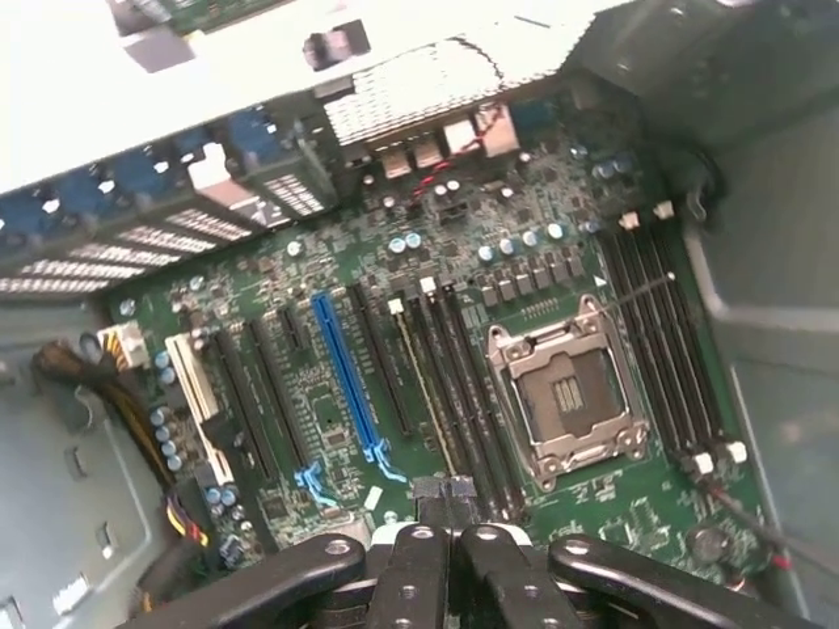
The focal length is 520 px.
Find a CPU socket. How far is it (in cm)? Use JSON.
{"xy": [572, 402], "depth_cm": 30.2}
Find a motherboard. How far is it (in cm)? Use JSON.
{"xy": [488, 320], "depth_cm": 29.9}
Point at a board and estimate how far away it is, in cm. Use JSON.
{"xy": [538, 199], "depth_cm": 29.6}
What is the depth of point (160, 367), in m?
0.287
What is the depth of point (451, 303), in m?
0.293
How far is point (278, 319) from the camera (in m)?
0.288
